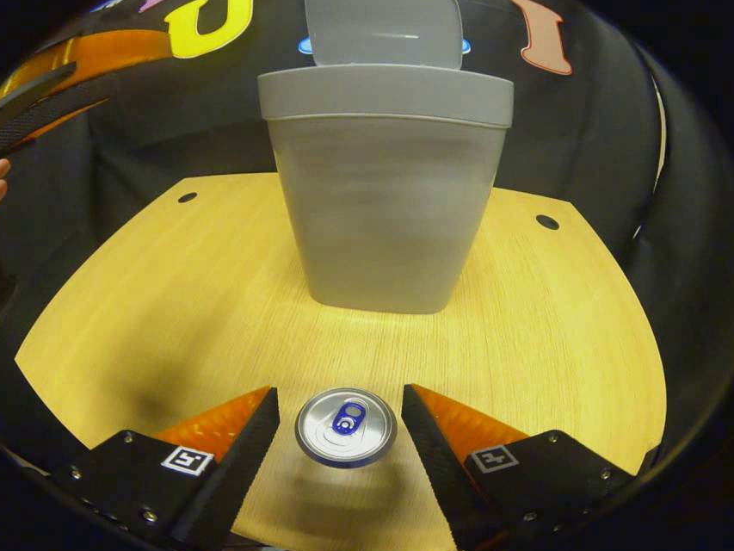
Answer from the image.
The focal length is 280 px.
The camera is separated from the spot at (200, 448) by 2.7 in.
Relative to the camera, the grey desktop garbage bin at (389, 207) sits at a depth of 8.2 in.
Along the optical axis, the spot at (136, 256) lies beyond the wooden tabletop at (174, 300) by 2.9 in.
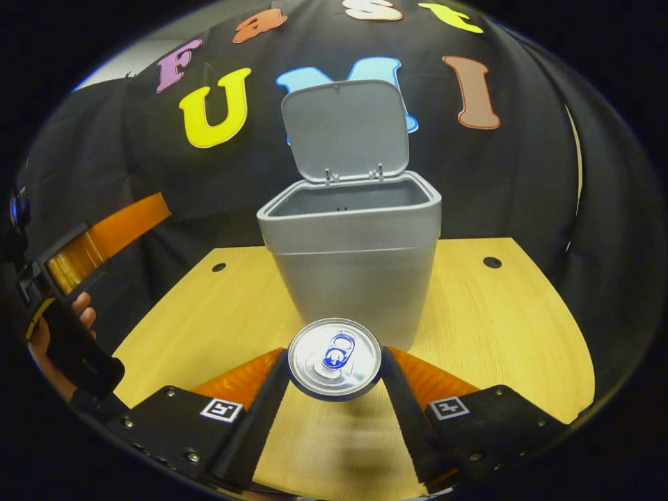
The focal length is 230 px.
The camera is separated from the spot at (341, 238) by 8.1 in.
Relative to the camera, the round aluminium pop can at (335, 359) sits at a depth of 4.8 in.
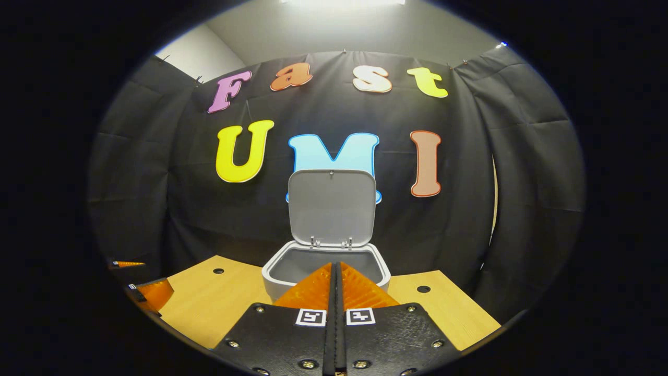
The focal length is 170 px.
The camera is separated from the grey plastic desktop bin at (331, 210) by 14.0 in.
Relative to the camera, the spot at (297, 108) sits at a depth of 23.5 in.
